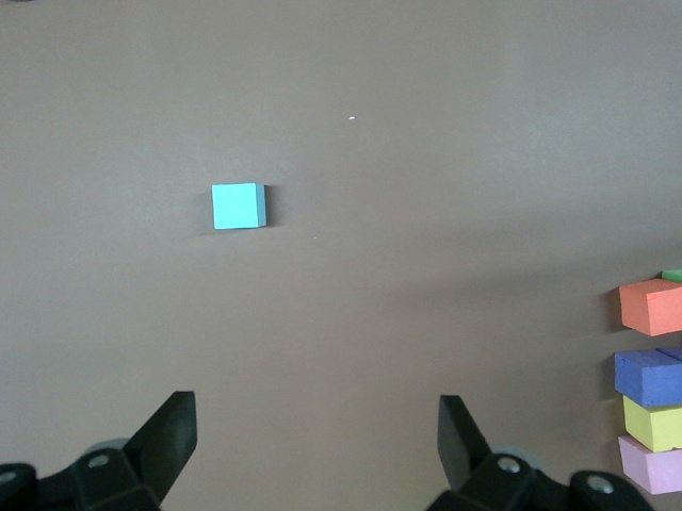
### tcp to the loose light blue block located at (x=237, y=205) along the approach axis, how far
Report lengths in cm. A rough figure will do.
40

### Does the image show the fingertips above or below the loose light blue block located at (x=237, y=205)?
below

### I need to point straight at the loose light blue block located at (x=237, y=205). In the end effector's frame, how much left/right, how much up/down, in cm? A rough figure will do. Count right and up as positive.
-13, 10

